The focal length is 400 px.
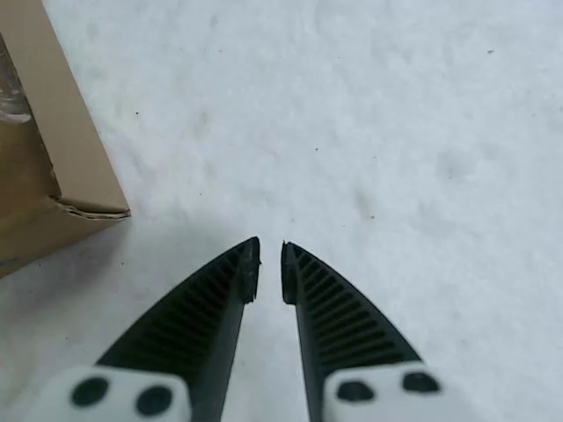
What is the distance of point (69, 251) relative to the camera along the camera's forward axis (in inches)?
6.61

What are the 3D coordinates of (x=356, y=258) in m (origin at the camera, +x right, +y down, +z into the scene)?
(0.027, 0.019, 0.162)

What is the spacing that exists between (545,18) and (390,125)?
0.080 meters

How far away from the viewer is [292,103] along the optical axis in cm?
16.9

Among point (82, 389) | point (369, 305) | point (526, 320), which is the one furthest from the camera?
point (526, 320)

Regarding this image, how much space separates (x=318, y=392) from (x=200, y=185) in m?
0.108

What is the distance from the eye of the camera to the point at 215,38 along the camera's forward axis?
0.173m

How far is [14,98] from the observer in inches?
6.64

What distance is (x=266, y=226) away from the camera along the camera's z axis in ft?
0.541

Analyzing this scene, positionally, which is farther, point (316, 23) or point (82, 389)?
point (316, 23)

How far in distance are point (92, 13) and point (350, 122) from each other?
0.408 ft

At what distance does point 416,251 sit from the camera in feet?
0.530

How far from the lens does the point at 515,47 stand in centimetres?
16.6

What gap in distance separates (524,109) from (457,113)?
2.7 cm

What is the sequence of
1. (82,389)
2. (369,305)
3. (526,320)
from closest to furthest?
(82,389)
(369,305)
(526,320)

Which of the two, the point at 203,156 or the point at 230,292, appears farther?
the point at 203,156

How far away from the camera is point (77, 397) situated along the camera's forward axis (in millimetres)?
71

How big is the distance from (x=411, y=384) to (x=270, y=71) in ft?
0.446

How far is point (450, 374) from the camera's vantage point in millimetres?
157

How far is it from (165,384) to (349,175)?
11.3cm

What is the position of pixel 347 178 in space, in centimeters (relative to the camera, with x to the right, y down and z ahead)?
(2.4, -1.4, 16.5)

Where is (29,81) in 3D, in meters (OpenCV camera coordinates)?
(-0.082, -0.041, 0.125)
